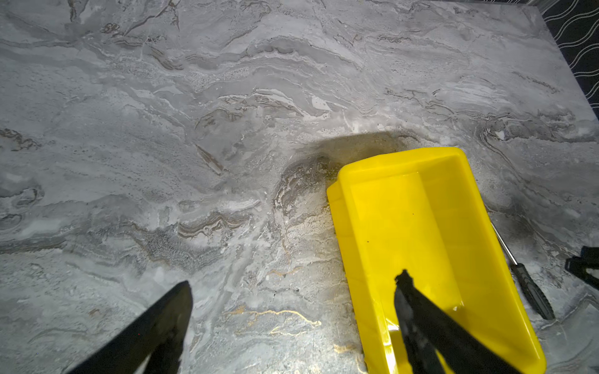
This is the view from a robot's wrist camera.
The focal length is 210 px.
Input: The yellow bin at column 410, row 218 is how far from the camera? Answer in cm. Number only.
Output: 31.2
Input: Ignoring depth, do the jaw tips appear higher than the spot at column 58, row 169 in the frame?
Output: no
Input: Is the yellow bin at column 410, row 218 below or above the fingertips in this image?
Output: above
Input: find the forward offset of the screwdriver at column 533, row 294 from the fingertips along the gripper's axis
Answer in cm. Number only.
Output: 14.0
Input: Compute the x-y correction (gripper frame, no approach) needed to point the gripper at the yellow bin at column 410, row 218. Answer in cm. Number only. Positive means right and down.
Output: [+17.0, +10.2]
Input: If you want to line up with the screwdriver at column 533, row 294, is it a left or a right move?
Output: right
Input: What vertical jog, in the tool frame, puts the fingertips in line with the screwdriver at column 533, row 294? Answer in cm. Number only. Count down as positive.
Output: +19.0
